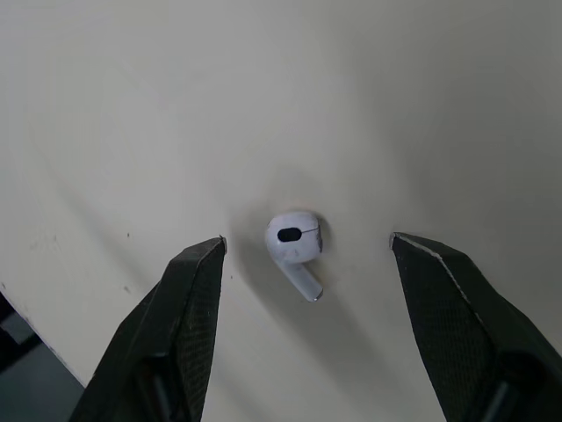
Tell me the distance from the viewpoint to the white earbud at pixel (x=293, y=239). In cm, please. 10.0 centimetres.
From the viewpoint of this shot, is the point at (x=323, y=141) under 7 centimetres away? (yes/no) No.
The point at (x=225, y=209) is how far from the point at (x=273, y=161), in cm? 2.3 centimetres.
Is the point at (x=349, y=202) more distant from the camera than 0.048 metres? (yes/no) Yes.
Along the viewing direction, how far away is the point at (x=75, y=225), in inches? 4.9 inches.
